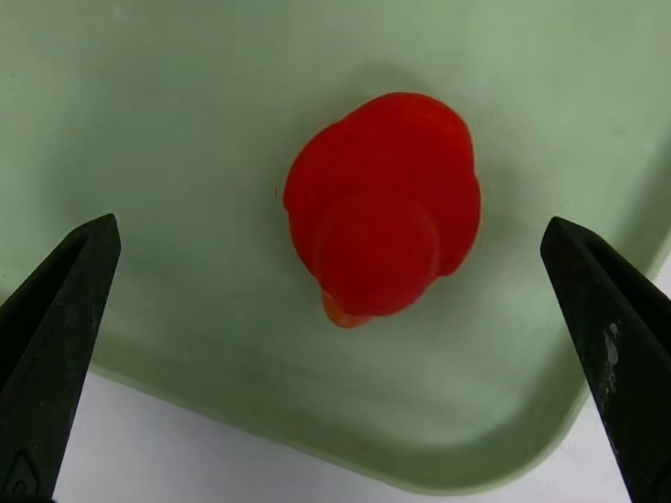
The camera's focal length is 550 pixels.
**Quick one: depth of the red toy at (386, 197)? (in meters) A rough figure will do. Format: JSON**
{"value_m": 0.11}

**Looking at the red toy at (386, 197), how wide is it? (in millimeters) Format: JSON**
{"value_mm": 44}

